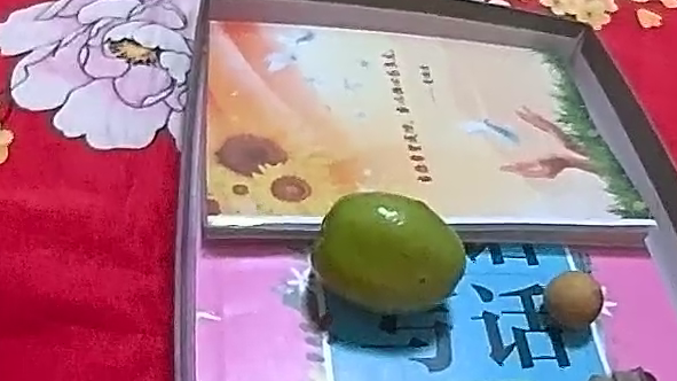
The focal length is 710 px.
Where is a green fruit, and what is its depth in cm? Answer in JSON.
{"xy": [382, 251], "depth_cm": 24.0}
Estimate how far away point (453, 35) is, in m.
0.380
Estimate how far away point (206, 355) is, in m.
0.237
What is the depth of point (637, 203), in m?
0.330
